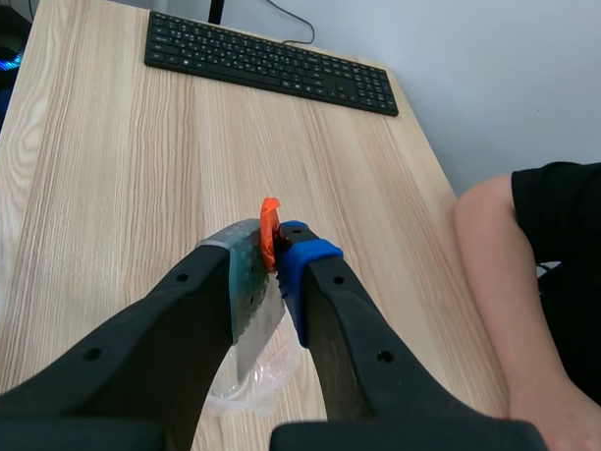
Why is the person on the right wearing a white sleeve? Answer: The sleeve is actually black.
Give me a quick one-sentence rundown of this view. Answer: A two-fingered gripper pinches a small orange item over a light wood table, with a clear plastic item below, a keyboard at the back and a person's arm on the right.
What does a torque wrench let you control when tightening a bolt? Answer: The torque applied
The surface at (481, 109) vs the surface at (309, 111), which is nearer the lens? Use a full sentence. Answer: For the surface at (481, 109) versus the surface at (309, 111), closer to the camera is the surface at (309, 111).
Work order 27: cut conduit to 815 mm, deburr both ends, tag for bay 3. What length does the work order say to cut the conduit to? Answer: 815 mm
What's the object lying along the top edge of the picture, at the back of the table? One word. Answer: Keyboard
Need depth of the black keyboard seen at (269, 61) from the camera. In centimetres, please. Use a full sentence. Answer: Along the camera's viewing axis, the black keyboard seen at (269, 61) is 60.9 cm out.
Say the depth of the point seen at (269, 233). In centimetres, please. Tell me briefly. Answer: The point seen at (269, 233) sits 12.7 cm from the camera.
From the camera's point of view, which is nearer: the surface at (414, 32) or the surface at (412, 243)? Use a full sentence. Answer: When the surface at (414, 32) and the surface at (412, 243) are compared by distance to the camera, the closer is the surface at (412, 243).
